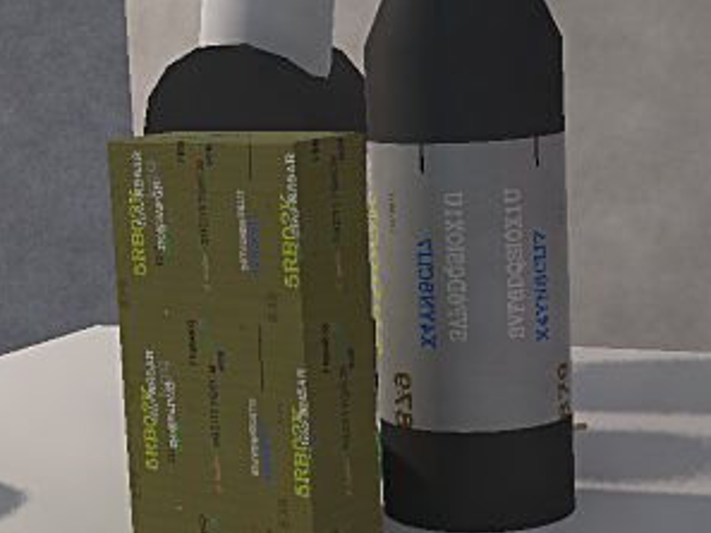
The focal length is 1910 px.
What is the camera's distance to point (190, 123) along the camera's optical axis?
967 millimetres

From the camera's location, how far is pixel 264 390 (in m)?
0.649

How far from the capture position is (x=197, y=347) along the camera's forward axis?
0.667m

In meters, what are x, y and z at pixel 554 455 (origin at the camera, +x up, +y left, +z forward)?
(-0.073, -0.076, 0.747)

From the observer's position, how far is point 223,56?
3.130 feet

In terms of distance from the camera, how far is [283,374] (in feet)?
2.109

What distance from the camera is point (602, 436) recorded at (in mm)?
889

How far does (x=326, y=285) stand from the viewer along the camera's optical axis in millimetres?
643

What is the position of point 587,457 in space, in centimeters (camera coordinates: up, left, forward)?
(-8.4, -10.1, 85.1)

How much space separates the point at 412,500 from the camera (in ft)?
2.457

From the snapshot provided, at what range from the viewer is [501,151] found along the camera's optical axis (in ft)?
2.362
